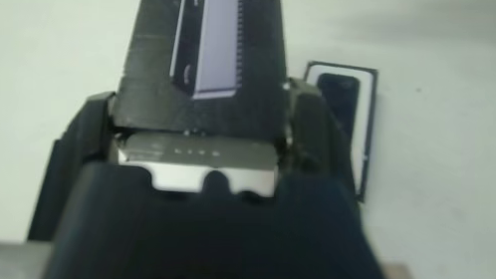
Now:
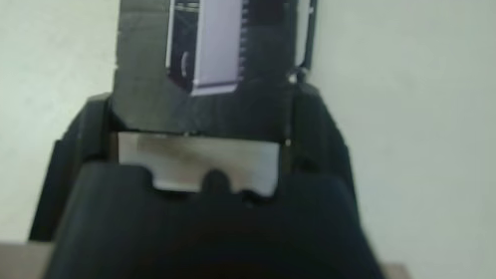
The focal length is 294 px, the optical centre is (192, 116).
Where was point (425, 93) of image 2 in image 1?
[480, 216]
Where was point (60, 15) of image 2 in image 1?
hidden
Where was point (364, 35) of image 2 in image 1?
[424, 164]
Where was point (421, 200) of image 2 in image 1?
out of view
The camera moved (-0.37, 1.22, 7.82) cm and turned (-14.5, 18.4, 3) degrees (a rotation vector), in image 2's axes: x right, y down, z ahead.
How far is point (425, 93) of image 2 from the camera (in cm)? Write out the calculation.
Same point in image 1: (480, 216)
Lens distortion: too large to triangulate
Estimated depth ≈ 13.5 cm
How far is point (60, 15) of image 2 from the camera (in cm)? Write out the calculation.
Same point in image 1: hidden, so can't triangulate
Estimated depth ≈ 14.0 cm
